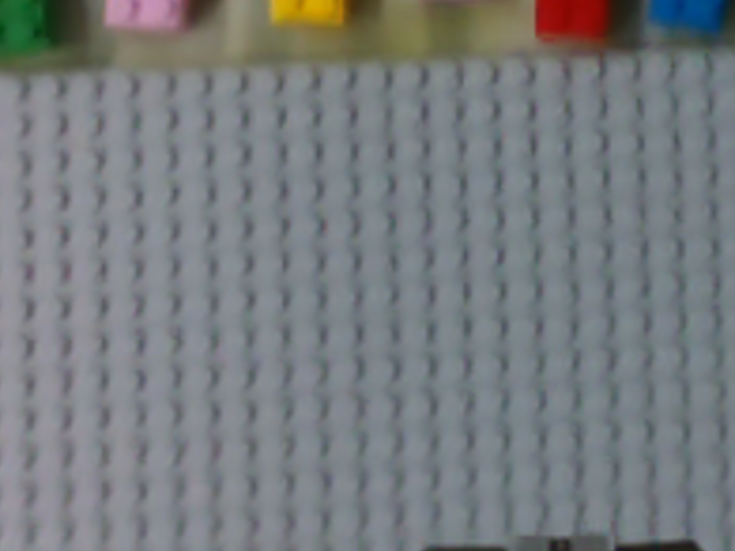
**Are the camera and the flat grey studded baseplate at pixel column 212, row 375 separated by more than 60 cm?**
No

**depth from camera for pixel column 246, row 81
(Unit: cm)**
38 cm

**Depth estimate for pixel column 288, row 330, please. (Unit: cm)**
38 cm

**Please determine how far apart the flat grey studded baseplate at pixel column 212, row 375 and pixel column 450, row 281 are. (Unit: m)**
0.06 m

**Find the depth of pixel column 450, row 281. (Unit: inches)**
15 in

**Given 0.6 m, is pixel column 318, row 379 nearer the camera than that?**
Yes

